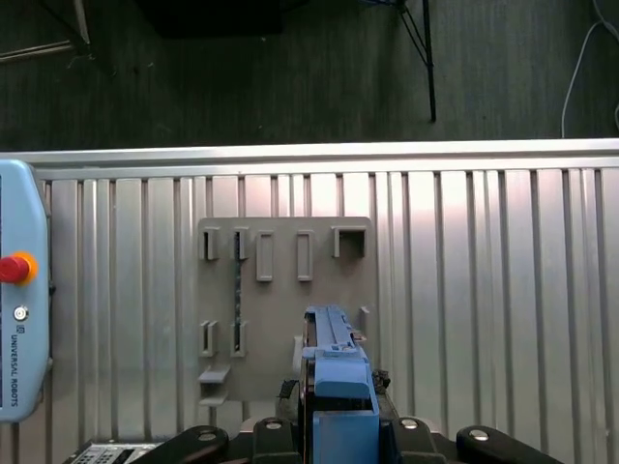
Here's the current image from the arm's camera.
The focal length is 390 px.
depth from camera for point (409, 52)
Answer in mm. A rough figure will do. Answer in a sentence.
The camera is 1295 mm from point (409, 52).
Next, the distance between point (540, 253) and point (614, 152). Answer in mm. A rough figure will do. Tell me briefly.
Approximately 159 mm.
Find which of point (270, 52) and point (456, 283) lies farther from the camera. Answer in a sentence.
My answer is point (270, 52).
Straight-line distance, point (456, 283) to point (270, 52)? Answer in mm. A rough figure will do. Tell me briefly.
1124 mm or so.
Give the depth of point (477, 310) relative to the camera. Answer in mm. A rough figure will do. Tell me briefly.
Around 460 mm.
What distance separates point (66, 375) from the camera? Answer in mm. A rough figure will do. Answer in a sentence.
It's about 455 mm away.
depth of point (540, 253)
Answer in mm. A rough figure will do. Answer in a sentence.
I'd say 462 mm.
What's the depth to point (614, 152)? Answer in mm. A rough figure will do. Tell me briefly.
470 mm.
